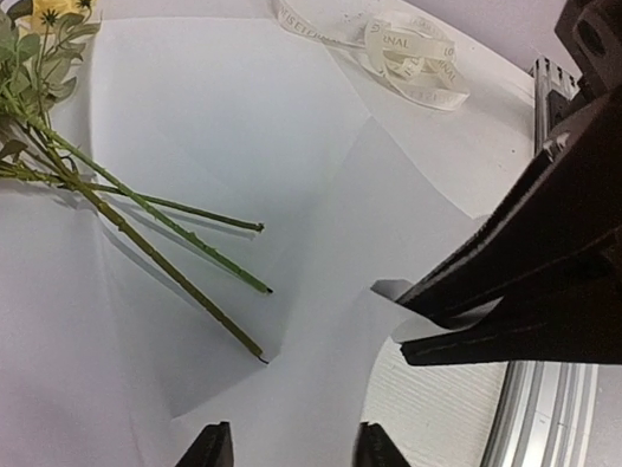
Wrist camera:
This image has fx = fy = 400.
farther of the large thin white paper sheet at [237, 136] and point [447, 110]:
Point [447, 110].
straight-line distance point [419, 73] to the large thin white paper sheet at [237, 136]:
25 cm.
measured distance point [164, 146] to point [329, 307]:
18 cm.
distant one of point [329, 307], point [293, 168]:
Point [293, 168].
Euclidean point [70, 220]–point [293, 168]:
18 cm.
